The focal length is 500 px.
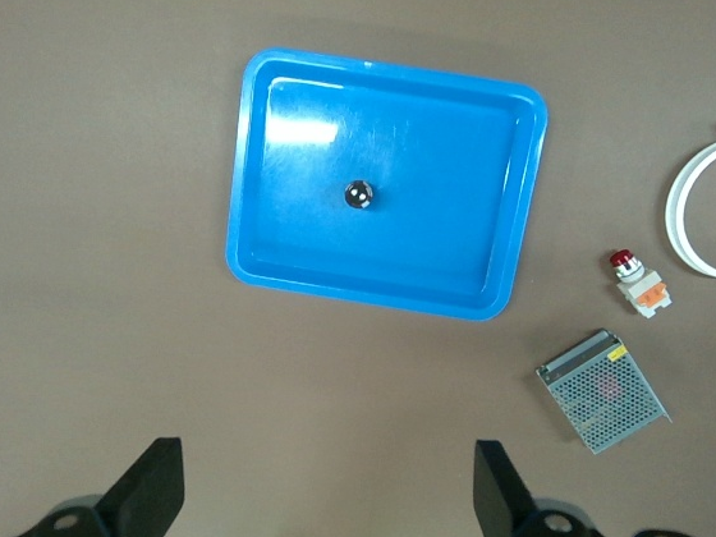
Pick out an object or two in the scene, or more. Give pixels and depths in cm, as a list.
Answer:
- blue tray (446, 261): 59.4 cm

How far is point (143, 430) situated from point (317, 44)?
0.534 meters

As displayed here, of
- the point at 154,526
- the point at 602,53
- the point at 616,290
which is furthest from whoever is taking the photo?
the point at 616,290

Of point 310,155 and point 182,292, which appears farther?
point 182,292

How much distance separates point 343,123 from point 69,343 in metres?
0.448

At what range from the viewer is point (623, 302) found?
1.947ft

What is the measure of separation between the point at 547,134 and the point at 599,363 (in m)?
0.270

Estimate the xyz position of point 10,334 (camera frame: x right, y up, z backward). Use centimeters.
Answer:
(-45.1, -8.6, -63.7)

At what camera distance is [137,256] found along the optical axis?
612mm

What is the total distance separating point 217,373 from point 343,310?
0.184 m

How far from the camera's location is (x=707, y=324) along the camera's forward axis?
0.593m

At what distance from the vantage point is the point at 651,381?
60.9 centimetres

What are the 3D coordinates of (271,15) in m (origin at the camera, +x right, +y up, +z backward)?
(-0.096, 0.281, -0.556)

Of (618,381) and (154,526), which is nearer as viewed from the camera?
(154,526)

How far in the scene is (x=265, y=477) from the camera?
657 mm

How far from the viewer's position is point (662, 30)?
1.774 feet

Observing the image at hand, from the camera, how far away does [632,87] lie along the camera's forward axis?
55.2 cm

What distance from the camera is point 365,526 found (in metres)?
0.663
